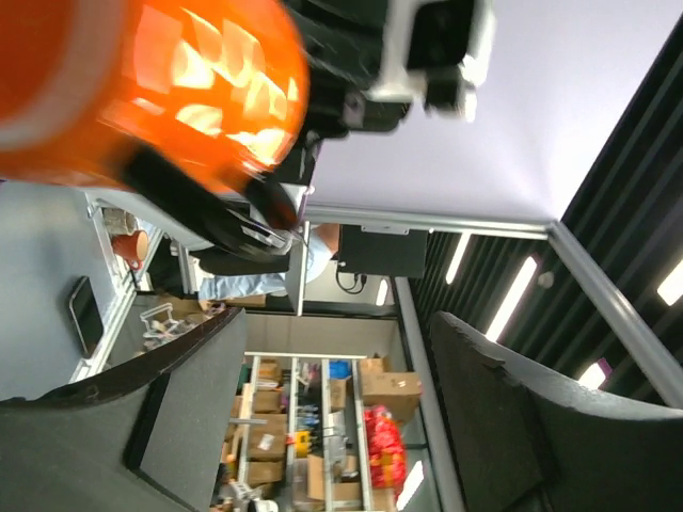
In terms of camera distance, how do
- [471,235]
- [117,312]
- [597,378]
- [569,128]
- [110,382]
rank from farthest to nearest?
[471,235] > [597,378] > [117,312] > [569,128] > [110,382]

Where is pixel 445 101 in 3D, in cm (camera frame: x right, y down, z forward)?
(6.0, -9.3, 24.4)

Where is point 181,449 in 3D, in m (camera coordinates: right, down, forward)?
(-0.033, 0.038, 0.083)

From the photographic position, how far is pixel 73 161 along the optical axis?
0.092 m

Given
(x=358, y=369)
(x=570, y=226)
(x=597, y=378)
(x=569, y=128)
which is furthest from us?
(x=358, y=369)

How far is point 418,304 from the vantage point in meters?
5.097

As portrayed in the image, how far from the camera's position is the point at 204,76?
98 millimetres

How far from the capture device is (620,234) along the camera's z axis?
7.032ft

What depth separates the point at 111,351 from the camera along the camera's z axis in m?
0.869

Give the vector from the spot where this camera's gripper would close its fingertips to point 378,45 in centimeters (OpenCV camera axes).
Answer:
(2.1, -13.4, 7.2)

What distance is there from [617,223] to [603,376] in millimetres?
846

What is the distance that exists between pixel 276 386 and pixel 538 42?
4.022 m

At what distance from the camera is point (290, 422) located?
3.851 m

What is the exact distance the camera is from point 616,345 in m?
2.199

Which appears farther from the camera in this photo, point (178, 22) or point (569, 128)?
point (569, 128)

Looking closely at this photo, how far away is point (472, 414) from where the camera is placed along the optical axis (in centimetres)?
9.4

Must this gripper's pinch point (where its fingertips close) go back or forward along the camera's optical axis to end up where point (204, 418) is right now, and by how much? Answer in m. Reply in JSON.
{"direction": "back", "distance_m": 0.052}

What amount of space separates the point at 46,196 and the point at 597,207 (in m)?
2.510

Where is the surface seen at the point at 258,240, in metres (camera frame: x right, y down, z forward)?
(-0.025, -0.006, 0.125)

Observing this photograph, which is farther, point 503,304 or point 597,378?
point 503,304

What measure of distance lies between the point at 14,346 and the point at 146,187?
1.998ft

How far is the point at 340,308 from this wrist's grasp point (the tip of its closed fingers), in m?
5.115

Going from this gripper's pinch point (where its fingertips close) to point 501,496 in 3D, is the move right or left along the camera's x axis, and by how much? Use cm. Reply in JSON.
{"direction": "right", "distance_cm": 3.2}

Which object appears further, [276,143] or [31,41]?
[276,143]

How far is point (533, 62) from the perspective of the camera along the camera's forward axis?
2.161ft

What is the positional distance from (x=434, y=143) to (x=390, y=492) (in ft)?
11.830

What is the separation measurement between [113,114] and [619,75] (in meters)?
0.819
